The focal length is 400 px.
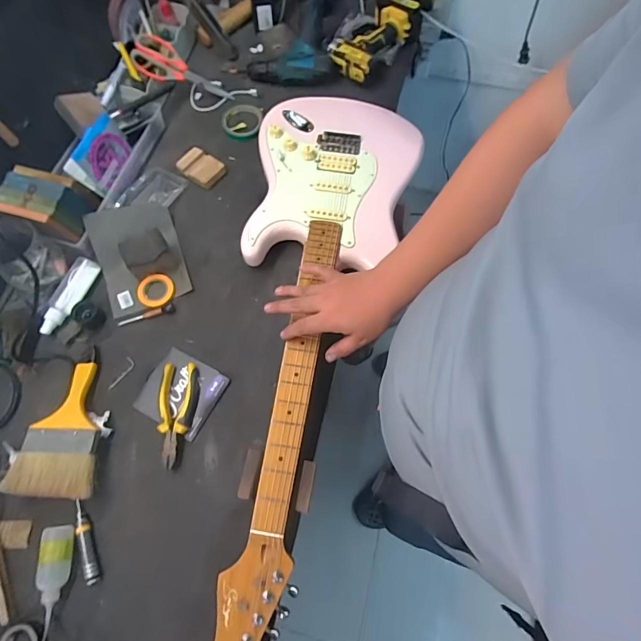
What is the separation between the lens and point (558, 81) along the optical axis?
344mm

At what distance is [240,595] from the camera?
0.478 m

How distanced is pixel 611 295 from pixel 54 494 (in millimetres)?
653

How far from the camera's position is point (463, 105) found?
4.227 ft

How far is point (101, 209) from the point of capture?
2.427ft

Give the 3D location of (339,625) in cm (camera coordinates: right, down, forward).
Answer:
(5.3, 86.4, 113.5)

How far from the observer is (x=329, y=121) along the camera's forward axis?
2.524 feet

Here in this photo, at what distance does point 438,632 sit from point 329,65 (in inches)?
59.58

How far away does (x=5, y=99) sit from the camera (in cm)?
62.7

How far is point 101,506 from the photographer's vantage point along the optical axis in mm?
561

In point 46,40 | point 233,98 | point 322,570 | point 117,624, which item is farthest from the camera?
point 322,570

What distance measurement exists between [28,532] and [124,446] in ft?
0.553

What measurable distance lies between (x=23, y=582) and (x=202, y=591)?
24.3 cm

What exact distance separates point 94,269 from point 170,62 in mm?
461

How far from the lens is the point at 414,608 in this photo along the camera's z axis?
118.7 cm

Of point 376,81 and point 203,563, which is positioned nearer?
point 203,563

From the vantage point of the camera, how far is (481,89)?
1.244 metres

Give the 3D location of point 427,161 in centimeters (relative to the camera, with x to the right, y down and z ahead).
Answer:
(38.9, -57.8, 145.4)

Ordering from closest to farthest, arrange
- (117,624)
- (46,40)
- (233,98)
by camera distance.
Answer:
(117,624)
(46,40)
(233,98)

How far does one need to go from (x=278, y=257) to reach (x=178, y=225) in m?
0.198

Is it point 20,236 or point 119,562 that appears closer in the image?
point 119,562

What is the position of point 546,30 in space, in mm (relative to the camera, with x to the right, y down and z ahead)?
(572, -735, 1014)

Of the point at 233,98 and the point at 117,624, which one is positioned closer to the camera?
the point at 117,624
